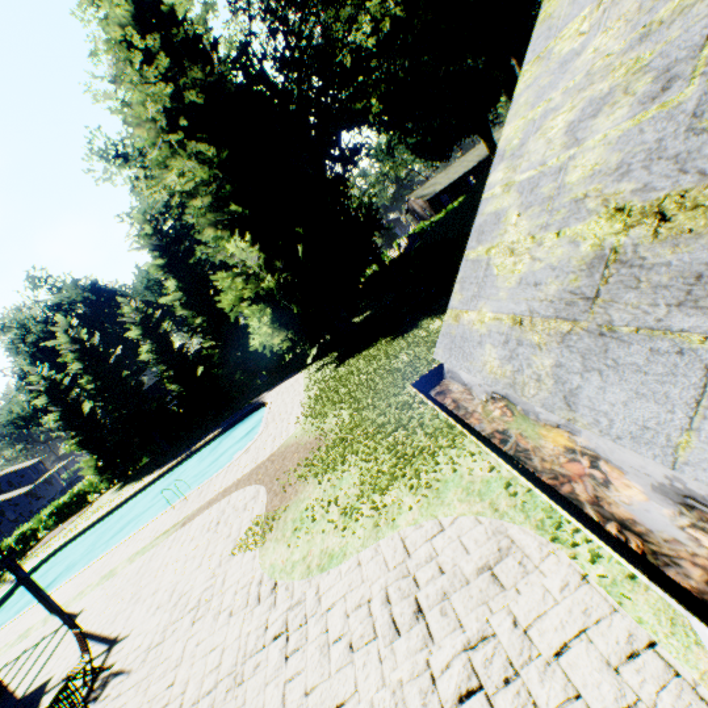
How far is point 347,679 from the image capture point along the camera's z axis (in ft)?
17.1

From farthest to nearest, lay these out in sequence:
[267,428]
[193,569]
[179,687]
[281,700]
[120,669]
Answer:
1. [267,428]
2. [193,569]
3. [120,669]
4. [179,687]
5. [281,700]

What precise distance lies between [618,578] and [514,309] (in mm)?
4216

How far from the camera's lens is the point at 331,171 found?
85.6ft

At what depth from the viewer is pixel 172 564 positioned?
12055mm

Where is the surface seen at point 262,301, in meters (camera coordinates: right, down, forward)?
(-5.75, -3.20, 25.62)

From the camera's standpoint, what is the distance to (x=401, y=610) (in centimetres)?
568

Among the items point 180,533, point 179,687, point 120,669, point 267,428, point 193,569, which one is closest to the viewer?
point 179,687

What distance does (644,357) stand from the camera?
3.51 feet

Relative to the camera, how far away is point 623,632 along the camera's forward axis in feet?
13.1

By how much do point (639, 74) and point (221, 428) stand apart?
2862 cm

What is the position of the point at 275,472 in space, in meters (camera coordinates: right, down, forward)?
(-2.64, 3.92, 13.66)

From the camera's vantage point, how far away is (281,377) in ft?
102

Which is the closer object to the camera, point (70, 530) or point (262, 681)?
point (262, 681)

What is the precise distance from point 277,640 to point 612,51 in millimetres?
7849

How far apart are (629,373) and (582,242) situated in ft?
1.75

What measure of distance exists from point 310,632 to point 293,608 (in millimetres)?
817

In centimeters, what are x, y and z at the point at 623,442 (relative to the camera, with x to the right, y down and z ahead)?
(65, 21, 106)

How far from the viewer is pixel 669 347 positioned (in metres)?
1.01

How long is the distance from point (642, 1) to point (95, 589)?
62.9ft

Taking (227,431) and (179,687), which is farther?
(227,431)

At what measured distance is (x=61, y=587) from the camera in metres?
17.4

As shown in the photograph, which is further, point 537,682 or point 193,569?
point 193,569
